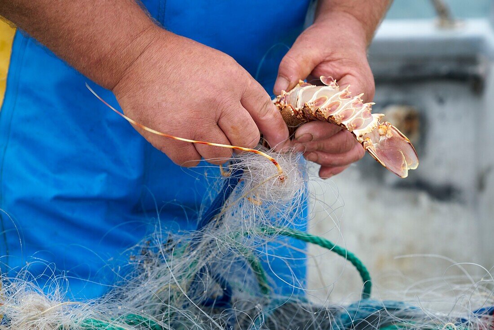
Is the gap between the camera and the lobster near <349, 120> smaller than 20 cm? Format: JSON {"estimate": false}
